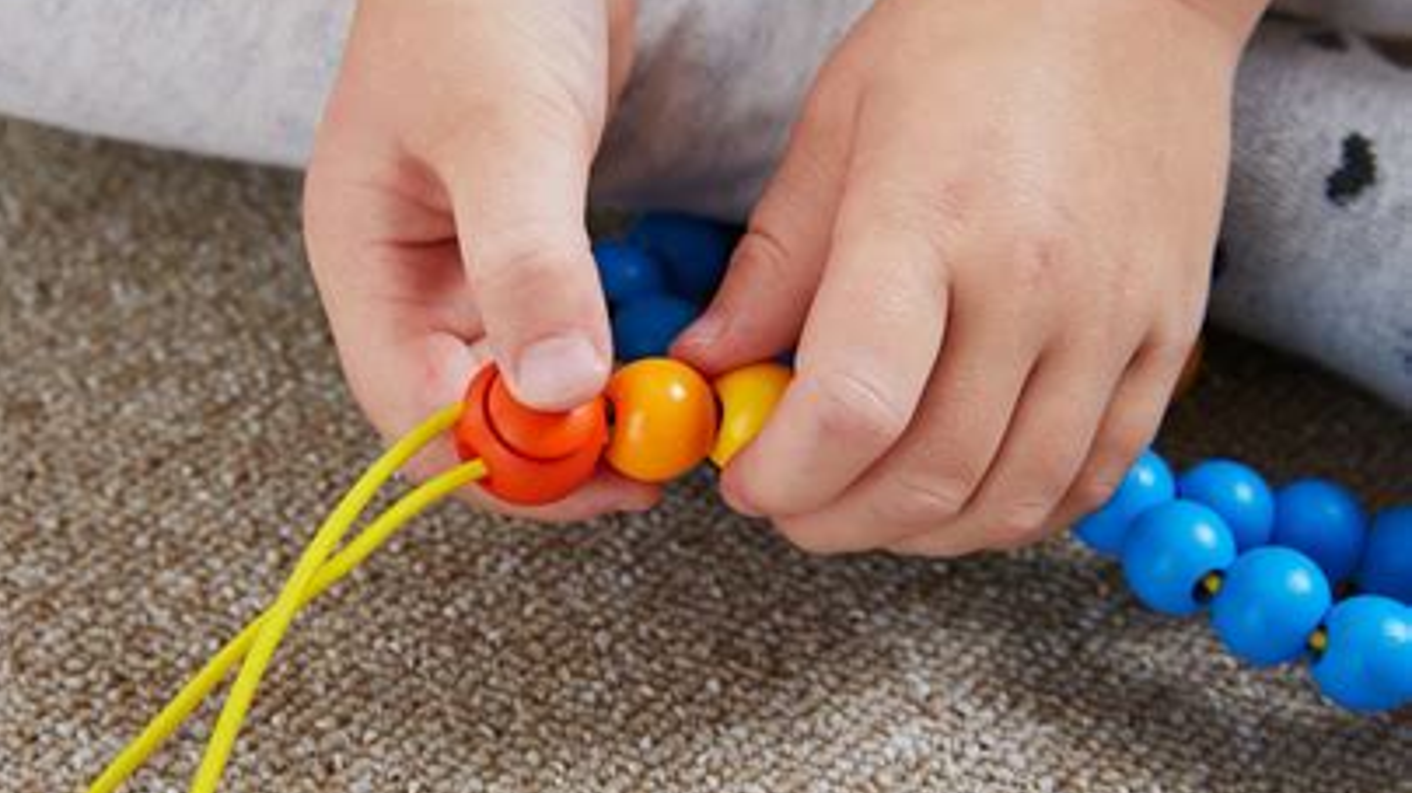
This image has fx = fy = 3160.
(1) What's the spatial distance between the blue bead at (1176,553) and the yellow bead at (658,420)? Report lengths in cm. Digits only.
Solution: 7.6
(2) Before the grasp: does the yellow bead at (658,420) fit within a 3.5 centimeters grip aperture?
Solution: yes
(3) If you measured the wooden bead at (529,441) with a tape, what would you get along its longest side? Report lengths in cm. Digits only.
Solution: 1.7
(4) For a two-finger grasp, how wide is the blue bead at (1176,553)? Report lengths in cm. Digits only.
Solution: 1.4
